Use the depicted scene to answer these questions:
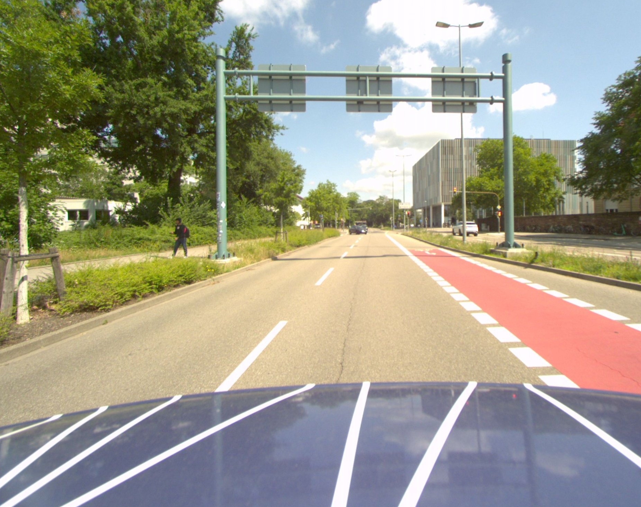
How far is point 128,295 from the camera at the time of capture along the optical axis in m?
7.07

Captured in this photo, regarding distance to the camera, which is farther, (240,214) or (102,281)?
(240,214)

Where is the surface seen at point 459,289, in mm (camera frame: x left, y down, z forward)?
(-3322, 863, 7137)

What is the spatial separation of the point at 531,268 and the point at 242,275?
9201 millimetres

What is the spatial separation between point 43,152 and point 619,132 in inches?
1425

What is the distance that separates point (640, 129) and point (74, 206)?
4874cm

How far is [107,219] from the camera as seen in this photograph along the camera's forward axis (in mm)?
29423

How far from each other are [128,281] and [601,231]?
38631mm

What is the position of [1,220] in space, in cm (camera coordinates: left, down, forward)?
(1105, -126, 1288)

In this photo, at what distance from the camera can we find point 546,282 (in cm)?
721

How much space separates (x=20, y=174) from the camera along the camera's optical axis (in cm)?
535

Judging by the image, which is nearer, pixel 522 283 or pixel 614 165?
pixel 522 283

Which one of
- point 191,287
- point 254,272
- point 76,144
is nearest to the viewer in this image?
point 76,144

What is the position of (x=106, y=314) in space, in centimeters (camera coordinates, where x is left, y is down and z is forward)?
(365, 102, 625)

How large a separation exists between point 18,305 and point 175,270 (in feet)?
10.1

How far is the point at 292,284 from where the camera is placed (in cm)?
917

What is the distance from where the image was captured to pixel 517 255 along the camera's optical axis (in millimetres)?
10270

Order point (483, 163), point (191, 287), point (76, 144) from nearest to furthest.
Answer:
point (76, 144) < point (191, 287) < point (483, 163)

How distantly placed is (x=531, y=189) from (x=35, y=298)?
2253 inches

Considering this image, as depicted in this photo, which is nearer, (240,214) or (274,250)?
(274,250)

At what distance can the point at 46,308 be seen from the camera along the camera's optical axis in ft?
21.6

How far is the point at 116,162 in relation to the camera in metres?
26.4

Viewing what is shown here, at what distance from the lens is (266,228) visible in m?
34.0
